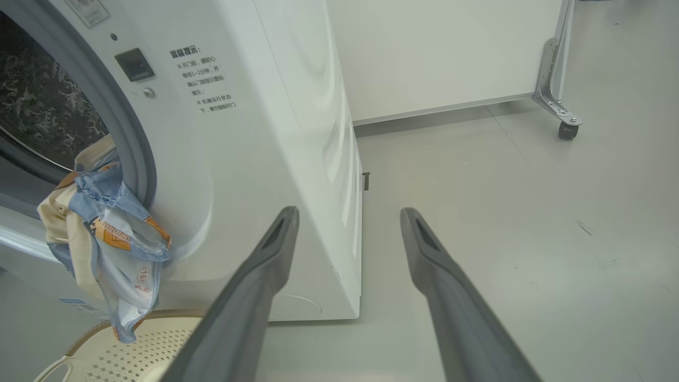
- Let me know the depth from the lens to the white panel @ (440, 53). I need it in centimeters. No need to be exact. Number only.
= 67
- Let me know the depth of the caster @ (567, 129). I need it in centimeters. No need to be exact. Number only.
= 65
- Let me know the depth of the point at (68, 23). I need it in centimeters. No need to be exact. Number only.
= 17
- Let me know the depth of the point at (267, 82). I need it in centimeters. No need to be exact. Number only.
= 19
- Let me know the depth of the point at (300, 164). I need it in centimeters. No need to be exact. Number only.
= 24
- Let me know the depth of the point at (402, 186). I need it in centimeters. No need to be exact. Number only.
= 67
